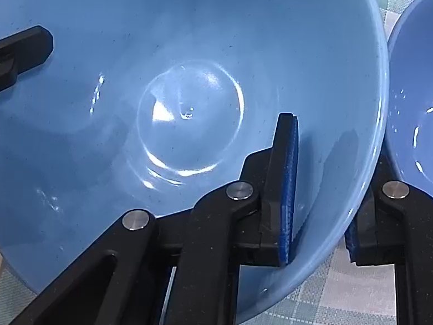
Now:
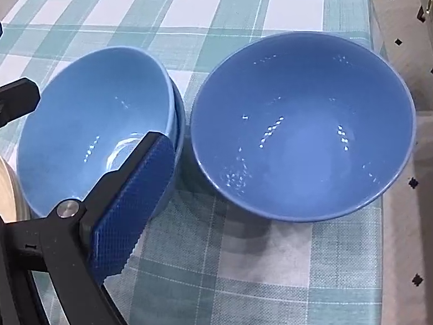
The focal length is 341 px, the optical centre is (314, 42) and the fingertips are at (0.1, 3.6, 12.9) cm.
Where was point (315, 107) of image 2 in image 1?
out of view
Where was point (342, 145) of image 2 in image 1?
out of view
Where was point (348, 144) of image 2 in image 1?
out of view
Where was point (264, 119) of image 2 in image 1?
[428, 91]
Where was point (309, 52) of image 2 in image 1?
out of view
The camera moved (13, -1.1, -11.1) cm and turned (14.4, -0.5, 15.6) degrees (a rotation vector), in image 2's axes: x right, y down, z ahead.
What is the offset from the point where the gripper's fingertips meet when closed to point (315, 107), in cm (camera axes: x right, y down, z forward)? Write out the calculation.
Match in image 1: out of view, so can't triangulate
Depth ~ 31.1 cm
Right of the camera ~ 0.1 cm
Down from the camera ~ 6.1 cm
From the fingertips = (right, down, depth) - fingertips = (0.1, 6.1, 31.1) - (0.1, 3.6, 12.9) = (0.0, 2.5, 18.2) cm
Between the fingers? no
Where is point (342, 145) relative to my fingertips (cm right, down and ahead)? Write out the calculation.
Match in image 1: out of view, so can't triangulate
Depth ~ 29.2 cm
Right of the camera ~ 2.5 cm
Down from the camera ~ 9.1 cm
From the fingertips = (right, down, depth) - fingertips = (2.5, 9.1, 29.2) - (0.1, 3.6, 12.9) = (2.4, 5.5, 16.3) cm
Between the fingers? no
